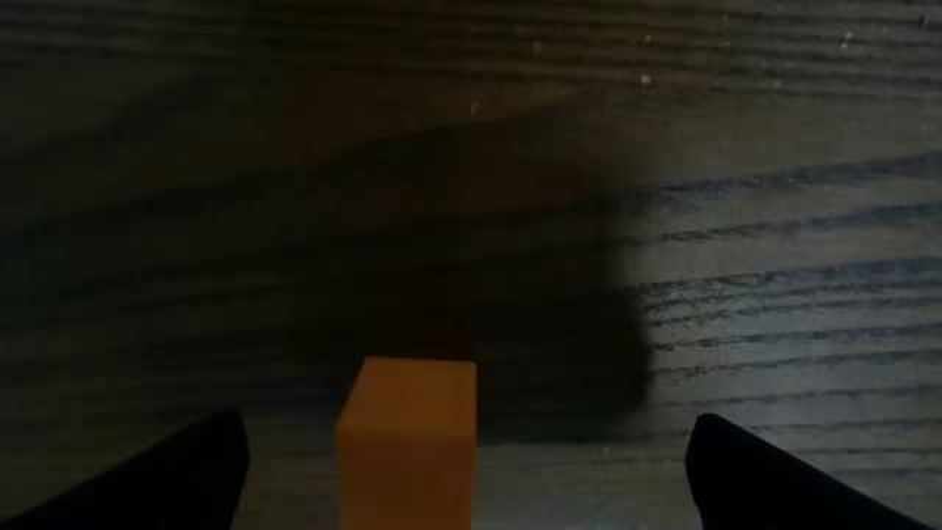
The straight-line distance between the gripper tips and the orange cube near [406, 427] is 0.016 meters.
